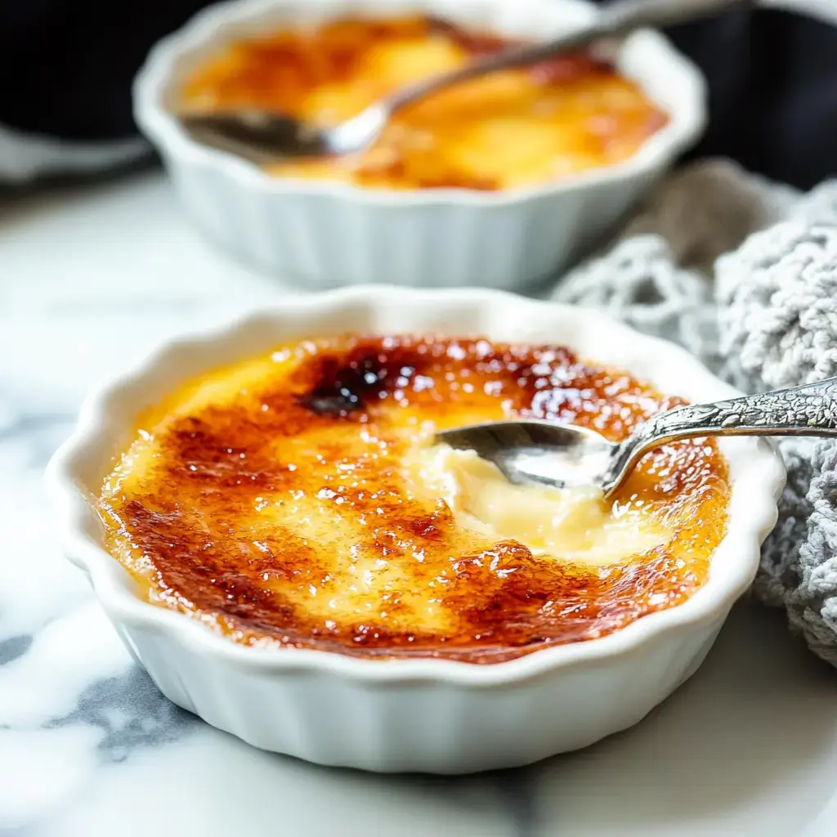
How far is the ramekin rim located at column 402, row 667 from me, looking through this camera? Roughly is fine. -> The camera is 31 cm from the ramekin rim located at column 402, row 667.
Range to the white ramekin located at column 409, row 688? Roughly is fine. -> Depth: 31 cm.
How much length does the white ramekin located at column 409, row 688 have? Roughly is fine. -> around 12 cm
